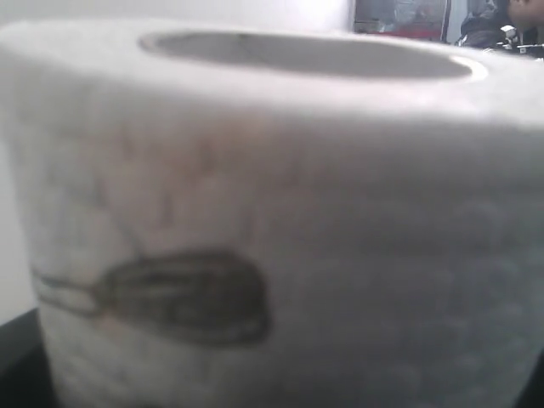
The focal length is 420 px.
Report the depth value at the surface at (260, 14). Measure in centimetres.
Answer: I'd say 97.9 centimetres.
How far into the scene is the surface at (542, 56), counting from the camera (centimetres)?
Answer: It's 123.0 centimetres away.
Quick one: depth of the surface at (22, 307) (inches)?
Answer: The camera is 19.6 inches from the surface at (22, 307).
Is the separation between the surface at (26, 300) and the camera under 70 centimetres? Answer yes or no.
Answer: yes
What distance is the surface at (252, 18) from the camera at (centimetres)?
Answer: Its depth is about 93.9 centimetres.
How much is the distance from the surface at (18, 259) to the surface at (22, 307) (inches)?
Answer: I get 2.4 inches.
